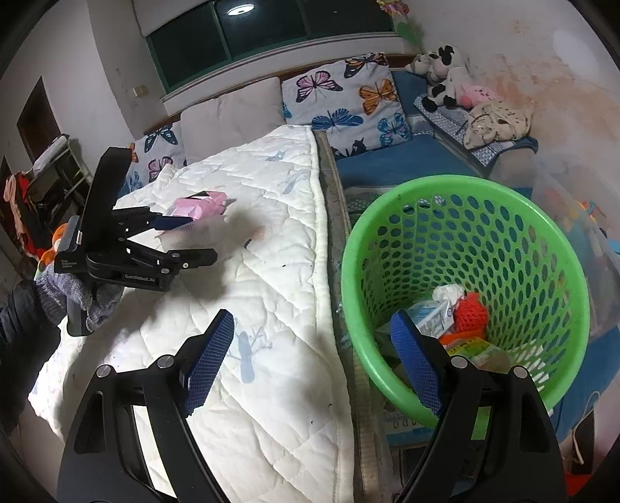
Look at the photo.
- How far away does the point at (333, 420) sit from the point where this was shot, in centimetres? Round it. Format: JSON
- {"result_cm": 12}
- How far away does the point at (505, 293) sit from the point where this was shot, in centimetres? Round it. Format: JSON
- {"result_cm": 26}
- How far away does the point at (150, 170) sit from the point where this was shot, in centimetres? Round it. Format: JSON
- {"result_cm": 107}
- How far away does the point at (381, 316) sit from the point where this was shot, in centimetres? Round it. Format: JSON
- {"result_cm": 35}
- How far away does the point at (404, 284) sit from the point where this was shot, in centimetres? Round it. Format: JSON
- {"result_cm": 35}
